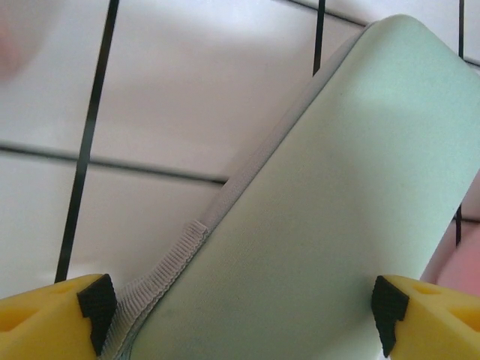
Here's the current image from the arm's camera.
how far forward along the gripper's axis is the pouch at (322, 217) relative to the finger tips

The pouch at (322, 217) is 15 millimeters ahead.

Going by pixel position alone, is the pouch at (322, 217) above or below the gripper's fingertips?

In the 2D image, the pouch at (322, 217) is above the gripper's fingertips.

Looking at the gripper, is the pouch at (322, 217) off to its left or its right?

Right, no doubt.

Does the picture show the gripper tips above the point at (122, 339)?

Yes.

